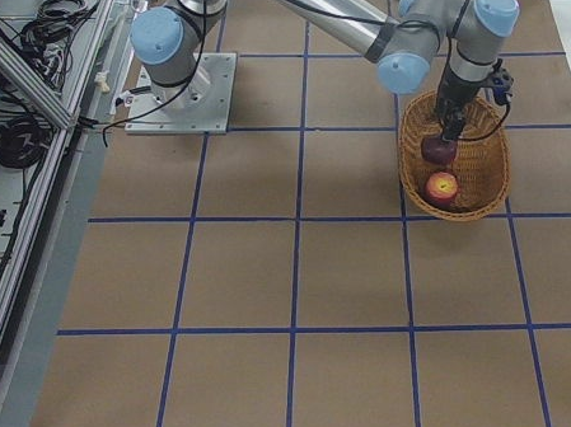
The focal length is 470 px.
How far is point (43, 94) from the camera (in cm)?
182.3
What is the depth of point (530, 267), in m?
1.001
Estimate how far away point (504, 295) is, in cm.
97.5
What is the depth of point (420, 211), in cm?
106.3
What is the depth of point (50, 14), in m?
2.276
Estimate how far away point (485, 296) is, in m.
0.975
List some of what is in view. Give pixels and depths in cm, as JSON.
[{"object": "black cable bundle", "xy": [22, 141], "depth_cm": 198.5}, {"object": "aluminium frame left rail", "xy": [3, 48], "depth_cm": 159.9}]
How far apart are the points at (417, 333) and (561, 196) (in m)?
0.462
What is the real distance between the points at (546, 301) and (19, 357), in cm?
178.2
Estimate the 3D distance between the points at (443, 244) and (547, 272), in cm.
22.4
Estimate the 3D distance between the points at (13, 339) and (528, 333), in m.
1.773
